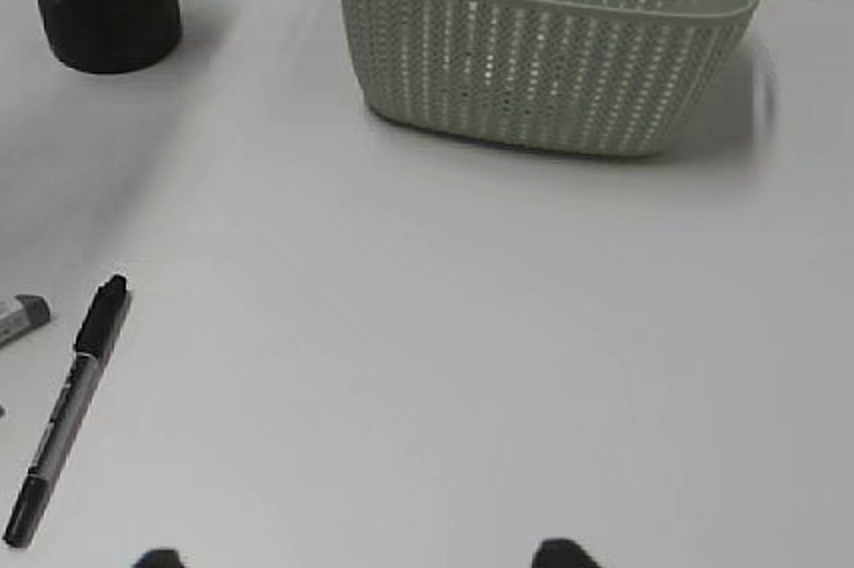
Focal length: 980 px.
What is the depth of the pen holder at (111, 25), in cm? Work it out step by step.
Real span ≈ 7.3 cm
Opposite edges: (45, 25), (181, 25)
Span in the image = 181 - 45 = 136 px
Depth = focal length × real span / span in the image = 980 × 7.3 / 136 = 52.6 cm
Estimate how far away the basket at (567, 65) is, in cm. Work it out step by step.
Real span ≈ 17.8 cm
Opposite edges: (355, 66), (721, 66)
Span in the image = 721 - 355 = 366 px
Depth = focal length × real span / span in the image = 980 × 17.8 / 366 = 47.7 cm
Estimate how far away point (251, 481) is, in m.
0.393
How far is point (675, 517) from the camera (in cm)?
38.7
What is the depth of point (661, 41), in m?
0.449
